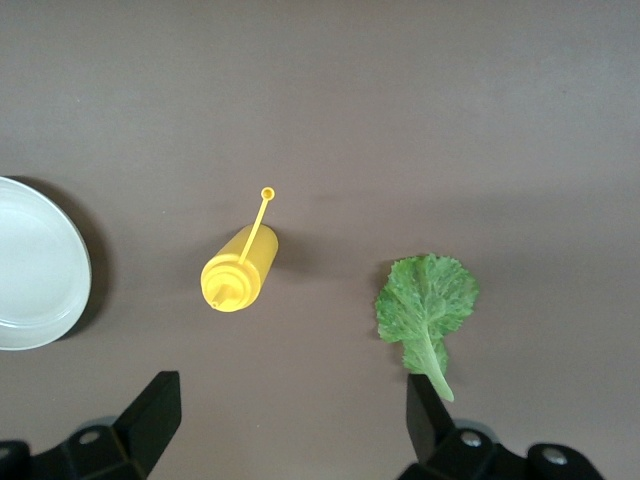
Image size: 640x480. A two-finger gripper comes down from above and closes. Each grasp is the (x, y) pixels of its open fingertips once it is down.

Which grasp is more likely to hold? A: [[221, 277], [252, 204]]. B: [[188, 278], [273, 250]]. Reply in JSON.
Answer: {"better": "B", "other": "too_narrow"}

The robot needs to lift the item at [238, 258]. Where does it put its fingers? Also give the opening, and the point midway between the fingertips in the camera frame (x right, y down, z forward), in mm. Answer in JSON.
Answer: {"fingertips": [[183, 261], [285, 273]], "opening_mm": 83, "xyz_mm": [-71, 21, 313]}

